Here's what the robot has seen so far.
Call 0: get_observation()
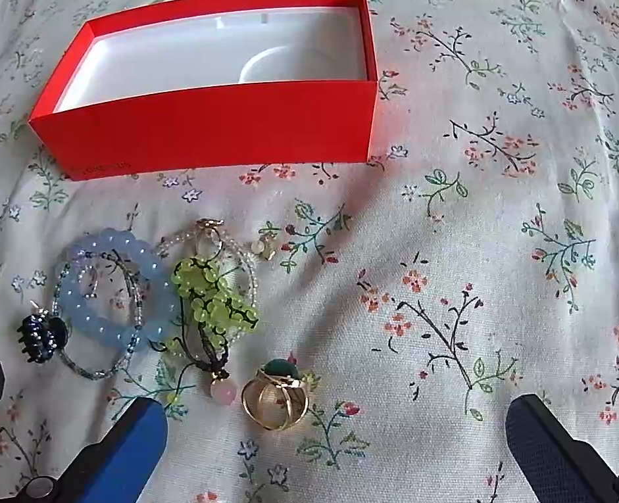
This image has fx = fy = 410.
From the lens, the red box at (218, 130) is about 18.6 cm away.
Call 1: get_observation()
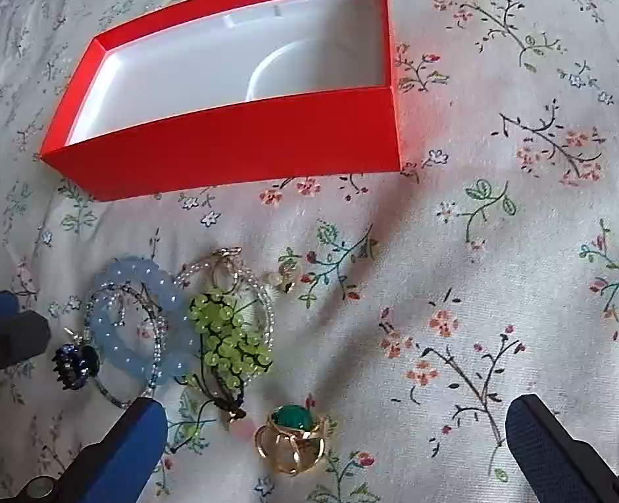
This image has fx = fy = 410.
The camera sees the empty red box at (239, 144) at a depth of 16.6 cm.
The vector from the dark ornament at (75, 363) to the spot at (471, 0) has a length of 30.1 cm.
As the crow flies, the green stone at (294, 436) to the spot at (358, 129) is 12.0 cm.
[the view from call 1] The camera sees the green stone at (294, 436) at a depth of 14.1 cm.
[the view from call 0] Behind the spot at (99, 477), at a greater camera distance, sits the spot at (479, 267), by 10.7 cm.
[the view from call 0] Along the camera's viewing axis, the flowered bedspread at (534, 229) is 18.2 cm out.
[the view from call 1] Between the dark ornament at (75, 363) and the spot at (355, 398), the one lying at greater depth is the dark ornament at (75, 363).
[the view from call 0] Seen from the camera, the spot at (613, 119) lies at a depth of 21.5 cm.
